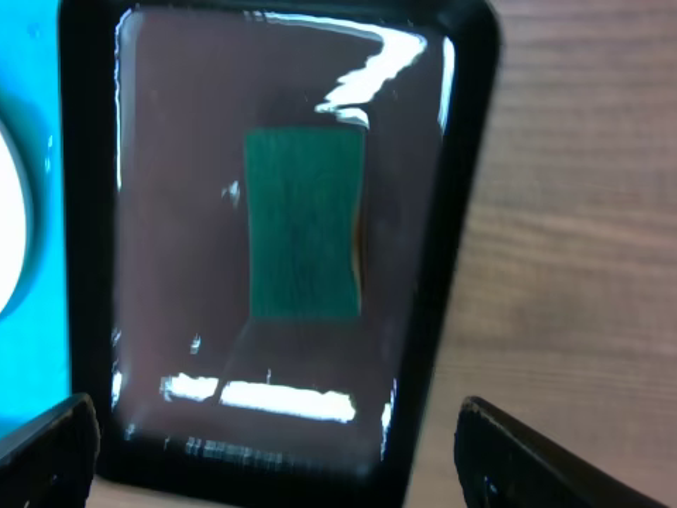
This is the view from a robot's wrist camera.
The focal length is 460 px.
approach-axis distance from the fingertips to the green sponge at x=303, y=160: 13.6 centimeters
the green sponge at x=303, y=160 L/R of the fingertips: right
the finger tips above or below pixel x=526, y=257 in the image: below
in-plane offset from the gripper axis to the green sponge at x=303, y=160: right 1.3 centimeters and up 2.2 centimeters
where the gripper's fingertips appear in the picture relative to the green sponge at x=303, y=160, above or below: below
